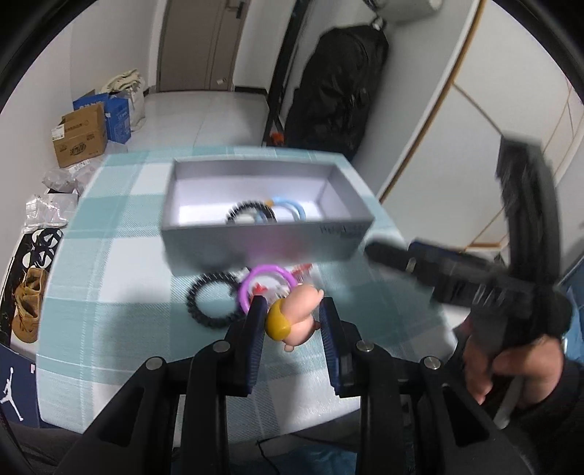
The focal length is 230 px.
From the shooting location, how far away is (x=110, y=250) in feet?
0.568

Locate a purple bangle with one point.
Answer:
(266, 281)

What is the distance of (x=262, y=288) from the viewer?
0.613 feet

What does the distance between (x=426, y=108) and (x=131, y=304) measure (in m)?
0.550

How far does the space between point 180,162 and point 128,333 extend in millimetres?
163

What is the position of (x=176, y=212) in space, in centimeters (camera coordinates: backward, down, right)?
(-21.2, -3.8, -12.0)

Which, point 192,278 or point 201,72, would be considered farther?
point 201,72

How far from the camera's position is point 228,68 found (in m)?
1.684

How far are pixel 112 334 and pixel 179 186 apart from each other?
160 millimetres

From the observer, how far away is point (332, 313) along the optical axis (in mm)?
101

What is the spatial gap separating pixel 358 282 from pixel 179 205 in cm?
21.1

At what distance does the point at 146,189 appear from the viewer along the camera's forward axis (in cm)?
23.7

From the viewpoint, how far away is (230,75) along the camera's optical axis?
1756 millimetres

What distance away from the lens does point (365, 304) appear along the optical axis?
20.9 centimetres

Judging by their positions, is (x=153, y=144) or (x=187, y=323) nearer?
(x=187, y=323)

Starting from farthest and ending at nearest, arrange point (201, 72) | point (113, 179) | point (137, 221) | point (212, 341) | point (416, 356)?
point (201, 72)
point (113, 179)
point (137, 221)
point (416, 356)
point (212, 341)

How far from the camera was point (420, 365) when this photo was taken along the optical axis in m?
0.063

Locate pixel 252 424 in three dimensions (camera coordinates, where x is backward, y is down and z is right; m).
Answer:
(-0.121, 0.122, -0.028)
